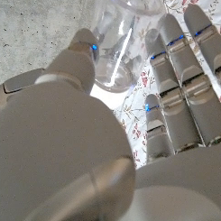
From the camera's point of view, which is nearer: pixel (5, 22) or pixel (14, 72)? Pixel (5, 22) sits closer.
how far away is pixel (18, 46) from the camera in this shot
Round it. Approximately 0.73m.
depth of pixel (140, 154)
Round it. The camera is 0.85m from pixel (140, 154).
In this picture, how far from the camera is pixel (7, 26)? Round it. It's about 0.68m away.
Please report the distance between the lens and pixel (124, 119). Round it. Looks like 0.93m.
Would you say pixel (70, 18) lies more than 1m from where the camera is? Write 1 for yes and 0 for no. 0
